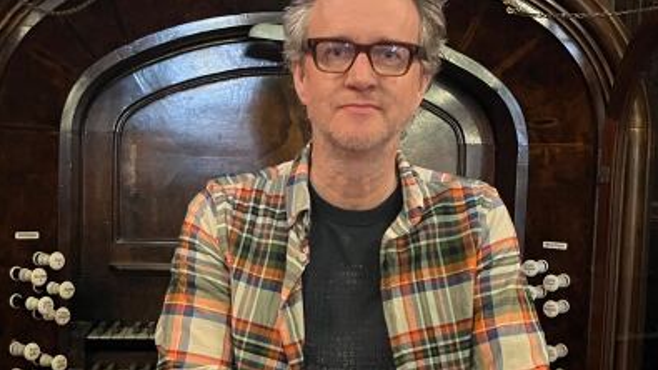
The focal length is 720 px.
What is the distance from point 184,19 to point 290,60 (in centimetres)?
101

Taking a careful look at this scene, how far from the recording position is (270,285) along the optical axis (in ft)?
3.86

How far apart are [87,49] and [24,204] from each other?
0.48m

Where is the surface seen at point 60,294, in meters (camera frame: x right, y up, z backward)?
(-0.77, -0.31, -2.07)

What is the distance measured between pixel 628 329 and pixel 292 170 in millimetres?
1216

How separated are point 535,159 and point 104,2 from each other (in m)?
1.37

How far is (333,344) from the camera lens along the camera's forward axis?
118cm

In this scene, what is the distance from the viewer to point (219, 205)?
1.22 m

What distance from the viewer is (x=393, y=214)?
4.05ft

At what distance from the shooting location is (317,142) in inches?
47.5

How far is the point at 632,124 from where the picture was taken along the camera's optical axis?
199 cm

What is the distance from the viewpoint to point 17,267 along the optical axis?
2.08 meters

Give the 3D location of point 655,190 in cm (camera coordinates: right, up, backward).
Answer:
(85, -1, -190)

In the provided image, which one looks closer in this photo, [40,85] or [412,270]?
[412,270]

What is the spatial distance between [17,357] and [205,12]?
1.14 m

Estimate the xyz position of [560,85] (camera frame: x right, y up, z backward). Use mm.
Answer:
(693, 297, -2167)

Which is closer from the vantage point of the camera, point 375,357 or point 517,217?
point 375,357

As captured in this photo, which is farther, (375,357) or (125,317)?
(125,317)

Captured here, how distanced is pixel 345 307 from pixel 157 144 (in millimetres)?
1300

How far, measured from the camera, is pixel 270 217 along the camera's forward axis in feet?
3.98

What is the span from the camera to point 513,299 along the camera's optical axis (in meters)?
1.20
